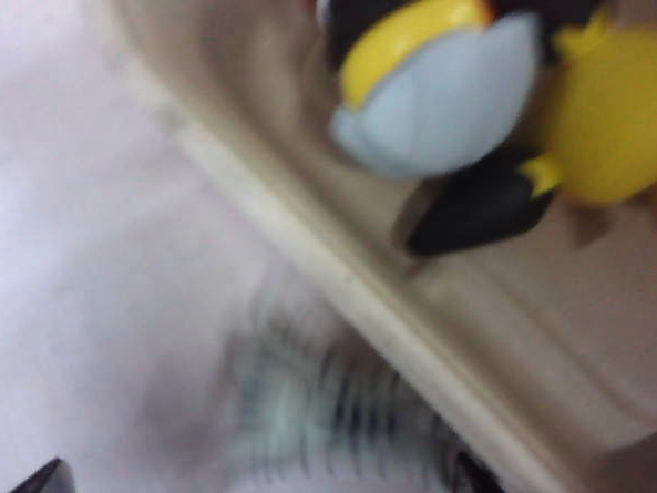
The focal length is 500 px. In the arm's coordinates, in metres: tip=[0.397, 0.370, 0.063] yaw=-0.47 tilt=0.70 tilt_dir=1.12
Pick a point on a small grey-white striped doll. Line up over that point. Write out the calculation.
Small grey-white striped doll: pixel (317, 416)
Going straight down, the gripper lands at: (276, 438)
Gap right in the picture ≈ 0.009 m
Gap up in the picture ≈ 0.006 m
Picture right, in the arm's axes = (cos(yaw), sin(yaw)) = (cos(-0.47), sin(-0.47)) = (0.892, -0.453)
Picture up, in the arm's axes = (-sin(yaw), cos(yaw)) = (0.453, 0.892)
Move = gap right × picture right + gap up × picture up = 0.009 × (0.892, -0.453) + 0.006 × (0.453, 0.892) = (0.011, 0.001) m
Target = tip + move = (0.397, 0.370) + (0.011, 0.001) = (0.408, 0.371) m
Distance to move = √(0.011² + 0.001²) = 0.011 m
Lined up before the move (within 0.02 m)? 0.011 < 0.02, so yes
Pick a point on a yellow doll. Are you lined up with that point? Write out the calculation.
Yellow doll: pixel (605, 123)
Going straight down, the gripper lands at: (276, 438)
Gap right in the picture ≈ 0.060 m
Gap up in the picture ≈ 0.062 m
Picture right, in the arm's axes = (cos(yaw), sin(yaw)) = (cos(-0.47), sin(-0.47)) = (0.892, -0.453)
Picture up, in the arm's axes = (-sin(yaw), cos(yaw)) = (0.453, 0.892)
Move = gap right × picture right + gap up × picture up = 0.060 × (0.892, -0.453) + 0.062 × (0.453, 0.892) = (0.082, 0.028) m
Target = tip + move = (0.397, 0.370) + (0.082, 0.028) = (0.479, 0.398) m
Distance to move = √(0.082² + 0.028²) = 0.087 m
Lined up (within 0.02 m)? 0.087 ≥ 0.02, so no
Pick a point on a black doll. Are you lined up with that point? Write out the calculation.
Black doll: pixel (483, 212)
Going straight down, the gripper lands at: (276, 438)
Gap right in the picture ≈ 0.043 m
Gap up in the picture ≈ 0.050 m
Picture right, in the arm's axes = (cos(yaw), sin(yaw)) = (cos(-0.47), sin(-0.47)) = (0.892, -0.453)
Picture up, in the arm's axes = (-sin(yaw), cos(yaw)) = (0.453, 0.892)
Move = gap right × picture right + gap up × picture up = 0.043 × (0.892, -0.453) + 0.050 × (0.453, 0.892) = (0.061, 0.025) m
Target = tip + move = (0.397, 0.370) + (0.061, 0.025) = (0.458, 0.395) m
Distance to move = √(0.061² + 0.025²) = 0.066 m
Lined up (within 0.02 m)? 0.066 ≥ 0.02, so no
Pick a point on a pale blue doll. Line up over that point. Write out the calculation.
Pale blue doll: pixel (439, 100)
Going straight down, the gripper lands at: (276, 438)
Gap right in the picture ≈ 0.030 m
Gap up in the picture ≈ 0.065 m
Picture right, in the arm's axes = (cos(yaw), sin(yaw)) = (cos(-0.47), sin(-0.47)) = (0.892, -0.453)
Picture up, in the arm's axes = (-sin(yaw), cos(yaw)) = (0.453, 0.892)
Move = gap right × picture right + gap up × picture up = 0.030 × (0.892, -0.453) + 0.065 × (0.453, 0.892) = (0.056, 0.044) m
Target = tip + move = (0.397, 0.370) + (0.056, 0.044) = (0.453, 0.414) m
Distance to move = √(0.056² + 0.044²) = 0.071 m
Lined up before the move (within 0.02 m)? 0.071 ≥ 0.02, so no
